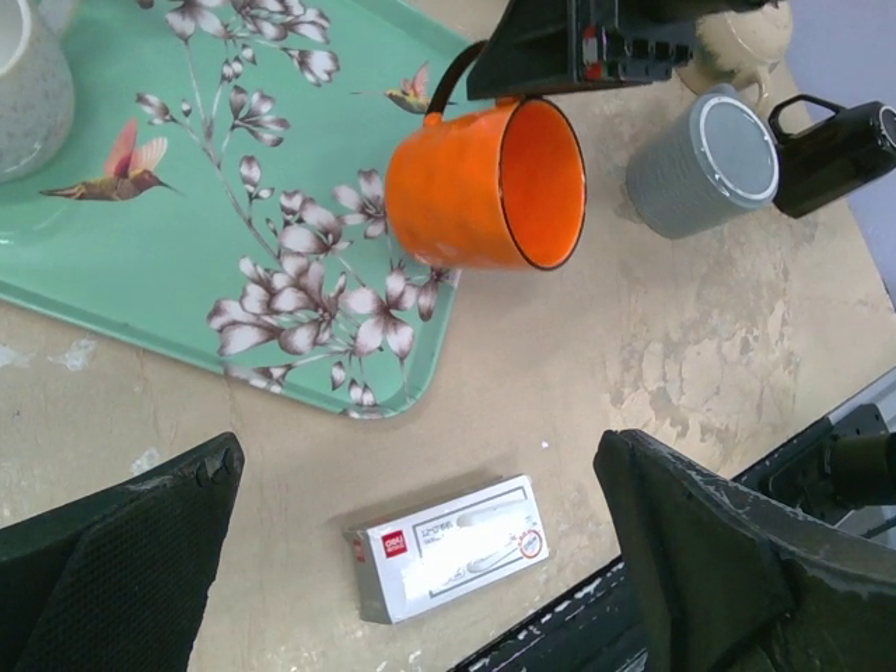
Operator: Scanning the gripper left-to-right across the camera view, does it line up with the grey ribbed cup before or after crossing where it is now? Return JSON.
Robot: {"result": "after"}
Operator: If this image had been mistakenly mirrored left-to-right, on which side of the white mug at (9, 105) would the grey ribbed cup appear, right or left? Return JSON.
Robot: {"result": "left"}
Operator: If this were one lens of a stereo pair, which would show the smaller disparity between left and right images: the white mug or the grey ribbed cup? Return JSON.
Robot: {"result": "the grey ribbed cup"}
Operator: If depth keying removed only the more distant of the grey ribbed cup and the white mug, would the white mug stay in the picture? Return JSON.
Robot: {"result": "yes"}
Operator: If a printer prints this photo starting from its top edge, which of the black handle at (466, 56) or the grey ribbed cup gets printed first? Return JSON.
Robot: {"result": "the black handle"}
